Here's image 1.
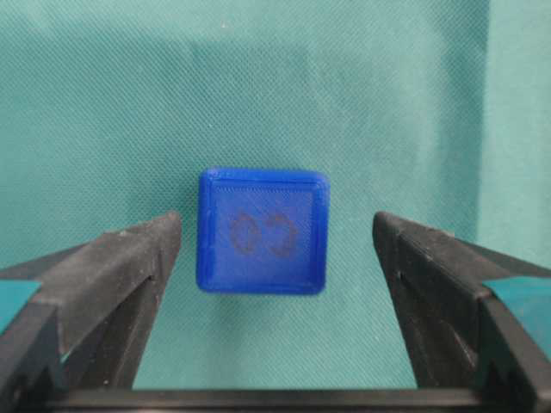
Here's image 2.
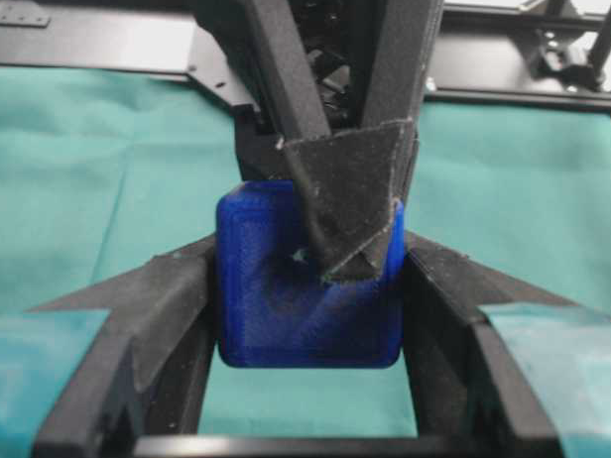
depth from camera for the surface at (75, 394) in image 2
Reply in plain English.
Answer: The camera is 8.2 cm from the surface at (75, 394) in image 2.
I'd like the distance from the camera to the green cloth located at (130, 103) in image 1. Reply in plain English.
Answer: Its depth is about 20.0 cm.
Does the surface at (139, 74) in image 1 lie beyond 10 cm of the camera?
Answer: yes
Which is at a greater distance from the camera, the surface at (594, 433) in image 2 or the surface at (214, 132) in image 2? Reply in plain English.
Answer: I think the surface at (214, 132) in image 2.
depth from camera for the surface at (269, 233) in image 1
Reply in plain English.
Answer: Looks like 16.3 cm.
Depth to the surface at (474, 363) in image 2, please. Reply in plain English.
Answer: The camera is 9.7 cm from the surface at (474, 363) in image 2.
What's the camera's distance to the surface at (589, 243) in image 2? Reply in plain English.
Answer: That's 54.0 cm.
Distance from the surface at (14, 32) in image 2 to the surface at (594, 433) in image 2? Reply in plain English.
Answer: About 74.7 cm apart.
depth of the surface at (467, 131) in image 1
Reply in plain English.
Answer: The depth is 20.5 cm.
